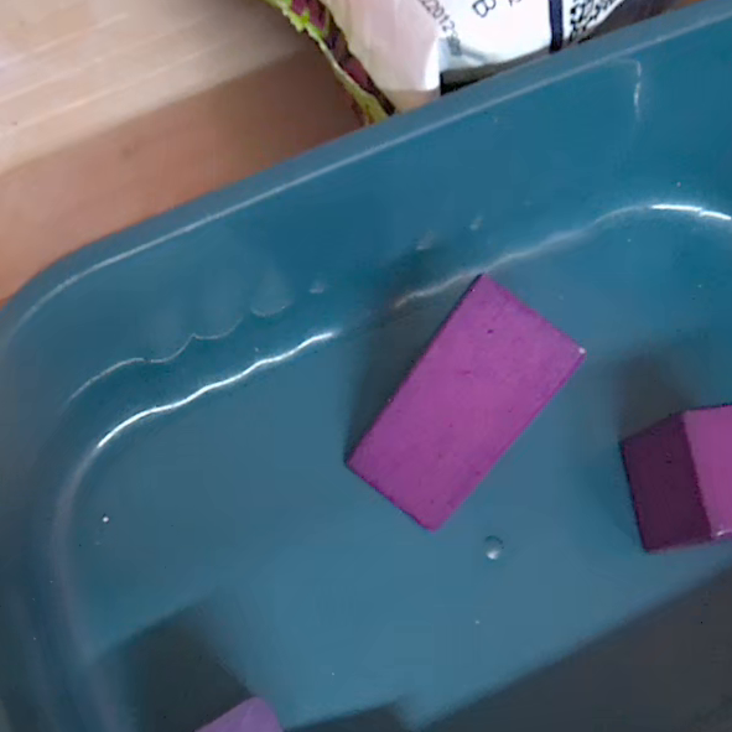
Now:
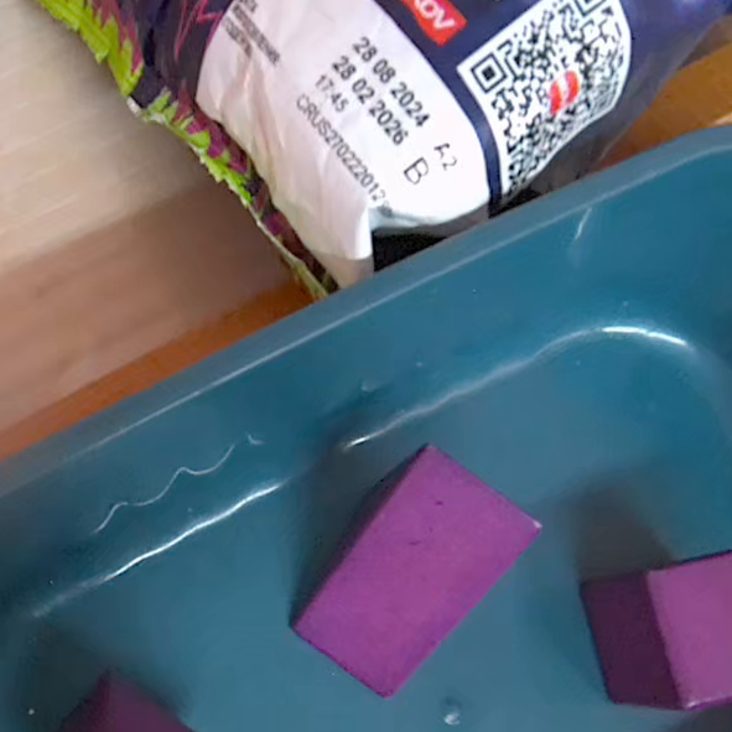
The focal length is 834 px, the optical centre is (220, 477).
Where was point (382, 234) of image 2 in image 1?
[449, 75]
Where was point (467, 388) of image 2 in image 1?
[521, 255]
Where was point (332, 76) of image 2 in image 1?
out of view
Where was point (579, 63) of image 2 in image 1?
out of view
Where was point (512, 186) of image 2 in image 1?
[573, 31]
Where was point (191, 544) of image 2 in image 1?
[256, 379]
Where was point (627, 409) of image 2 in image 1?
[675, 284]
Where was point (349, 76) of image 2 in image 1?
out of view
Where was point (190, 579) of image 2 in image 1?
[254, 410]
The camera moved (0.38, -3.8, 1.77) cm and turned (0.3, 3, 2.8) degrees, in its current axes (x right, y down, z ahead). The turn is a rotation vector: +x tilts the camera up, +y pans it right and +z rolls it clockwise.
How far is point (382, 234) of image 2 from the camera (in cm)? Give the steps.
Match in image 1: (449, 75)
Lens distortion: small, but non-square pixels can throw off triangulation
Depth: about 16.1 cm
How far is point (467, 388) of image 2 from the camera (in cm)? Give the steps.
Match in image 1: (521, 255)
Lens distortion: small, but non-square pixels can throw off triangulation
Depth: about 21.7 cm
